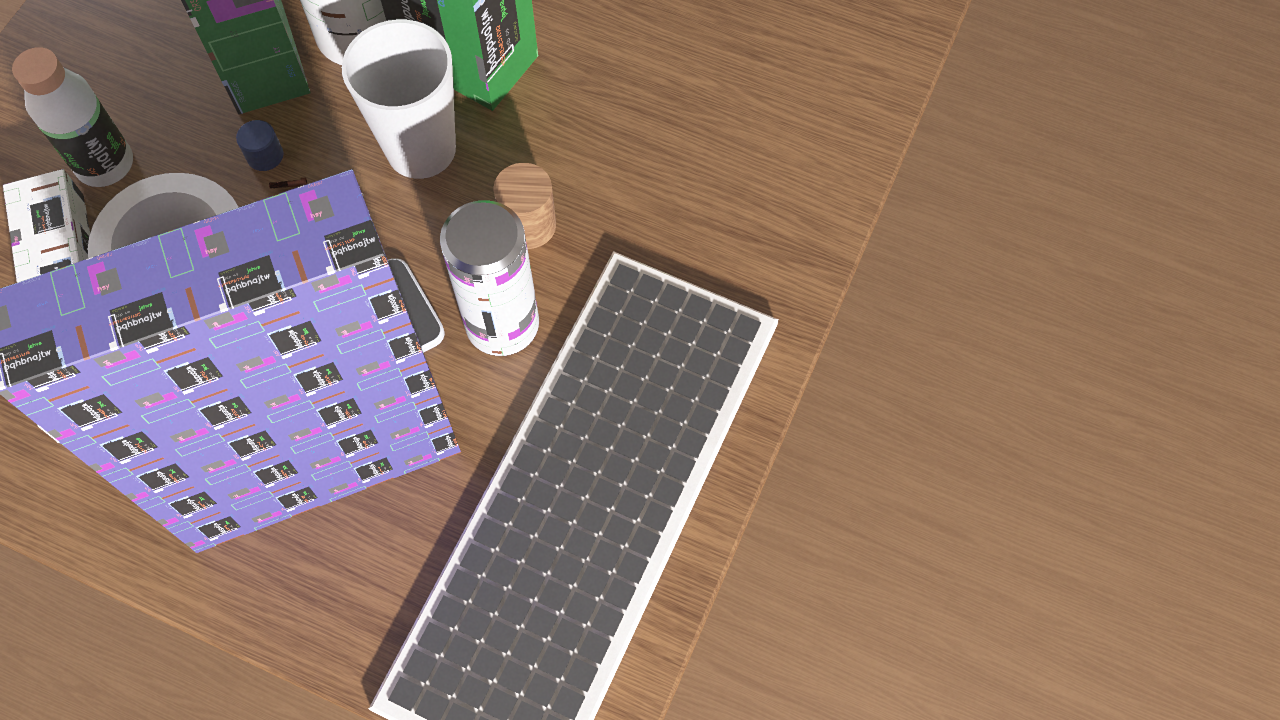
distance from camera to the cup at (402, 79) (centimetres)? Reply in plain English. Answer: The estimated depth of the cup at (402, 79) from the camera is 93.8 centimetres.
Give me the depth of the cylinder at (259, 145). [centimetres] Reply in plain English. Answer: The cylinder at (259, 145) sits 94.1 centimetres from the camera.
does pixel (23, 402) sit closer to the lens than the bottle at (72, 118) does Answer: Yep.
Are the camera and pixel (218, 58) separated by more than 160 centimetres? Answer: Nope.
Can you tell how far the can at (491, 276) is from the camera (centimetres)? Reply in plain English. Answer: The can at (491, 276) appears at a camera distance of 78.9 centimetres.
